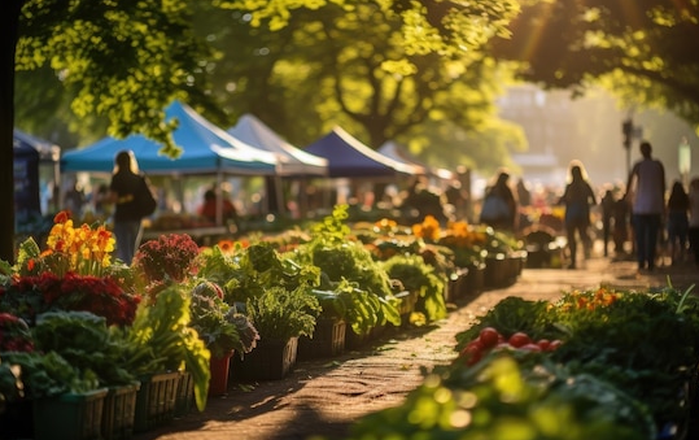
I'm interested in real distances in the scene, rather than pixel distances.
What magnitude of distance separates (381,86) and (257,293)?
43040 mm

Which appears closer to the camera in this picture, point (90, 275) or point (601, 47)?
point (90, 275)

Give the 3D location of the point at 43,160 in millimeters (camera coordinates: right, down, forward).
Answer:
(-5778, -1126, 28259)

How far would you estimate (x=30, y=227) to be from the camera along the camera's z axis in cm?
2574

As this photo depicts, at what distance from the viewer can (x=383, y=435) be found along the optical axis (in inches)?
196

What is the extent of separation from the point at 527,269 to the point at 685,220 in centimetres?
352

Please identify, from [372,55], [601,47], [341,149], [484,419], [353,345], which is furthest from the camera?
[372,55]

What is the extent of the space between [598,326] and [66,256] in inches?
180

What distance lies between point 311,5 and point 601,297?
8.80 metres

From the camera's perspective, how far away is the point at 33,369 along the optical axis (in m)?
8.67

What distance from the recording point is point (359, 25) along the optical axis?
4948cm

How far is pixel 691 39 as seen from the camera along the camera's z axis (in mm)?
31180

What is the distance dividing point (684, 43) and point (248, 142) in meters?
10.4

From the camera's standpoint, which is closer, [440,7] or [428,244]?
[440,7]

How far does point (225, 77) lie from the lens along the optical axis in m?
49.9

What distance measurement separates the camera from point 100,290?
997 centimetres

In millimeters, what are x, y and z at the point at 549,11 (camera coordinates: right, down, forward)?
(4399, -4599, 33109)

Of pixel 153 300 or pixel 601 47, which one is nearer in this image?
pixel 153 300

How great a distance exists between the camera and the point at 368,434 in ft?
16.3

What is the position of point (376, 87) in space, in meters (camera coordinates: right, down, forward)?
(0.98, -4.77, 54.07)

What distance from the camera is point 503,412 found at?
504 centimetres

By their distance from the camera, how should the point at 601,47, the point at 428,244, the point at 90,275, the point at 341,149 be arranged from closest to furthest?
1. the point at 90,275
2. the point at 428,244
3. the point at 601,47
4. the point at 341,149

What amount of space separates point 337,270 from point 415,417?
10.4 m
